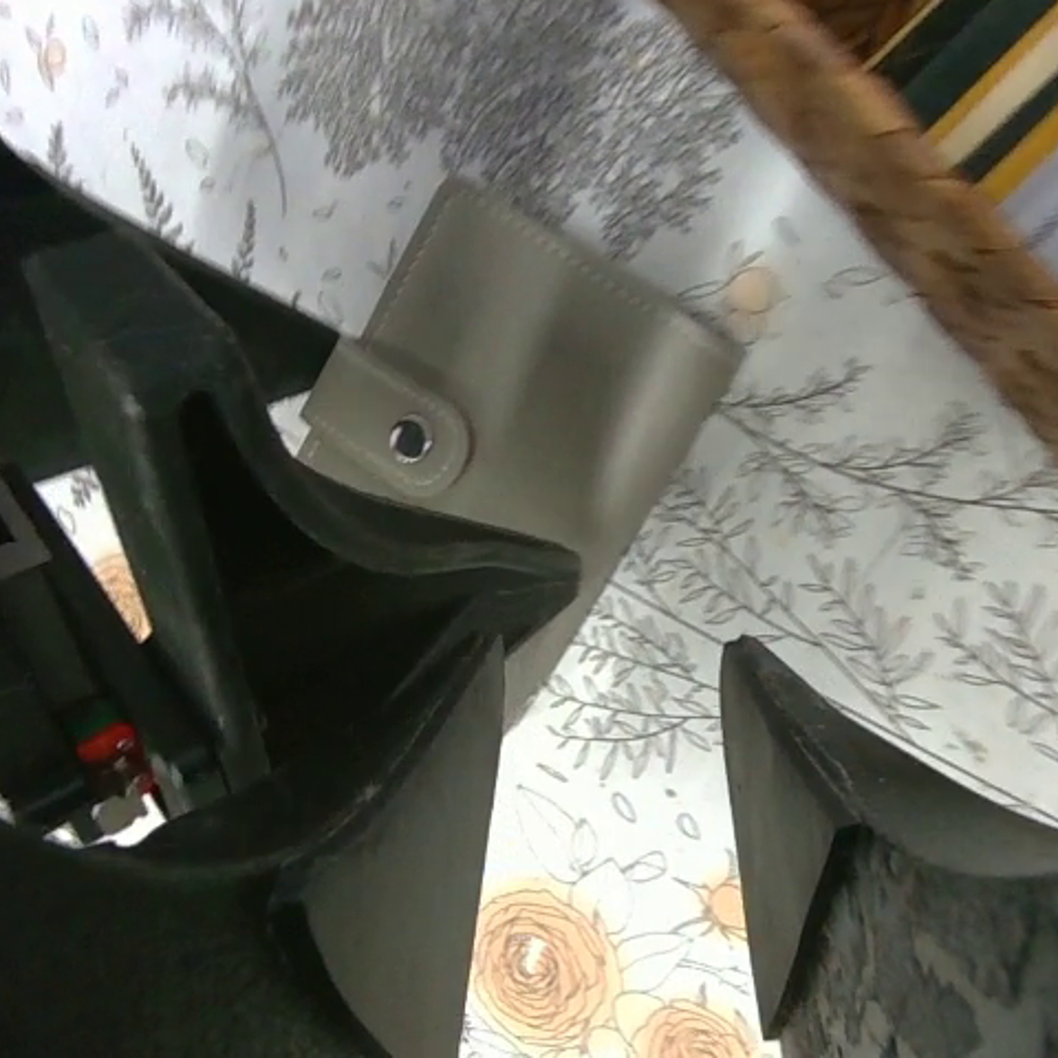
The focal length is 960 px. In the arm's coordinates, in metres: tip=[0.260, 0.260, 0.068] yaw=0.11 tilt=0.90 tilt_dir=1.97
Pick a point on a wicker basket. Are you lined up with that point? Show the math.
Wicker basket: pixel (1037, 331)
Where the gripper would land if lowered straight down: (713, 616)
Offset right in the picture ≈ 0.060 m
Offset up in the picture ≈ 0.047 m
Picture right, in the arm's axes = (cos(yaw), sin(yaw)) = (cos(0.11), sin(0.11)) = (0.994, 0.110)
Picture up, in the arm's axes = (-sin(yaw), cos(yaw)) = (-0.110, 0.994)
Move = offset right * picture right + offset up * picture up = 0.060 * (0.994, 0.110) + 0.047 * (-0.110, 0.994) = (0.054, 0.053) m
New position = tip + move = (0.260, 0.260) + (0.054, 0.053) = (0.314, 0.313) m
Distance to move = sqrt(0.054^2 + 0.053^2) = 0.076 m
Lined up (within 0.02 m)? 0.076 >= 0.02, so no
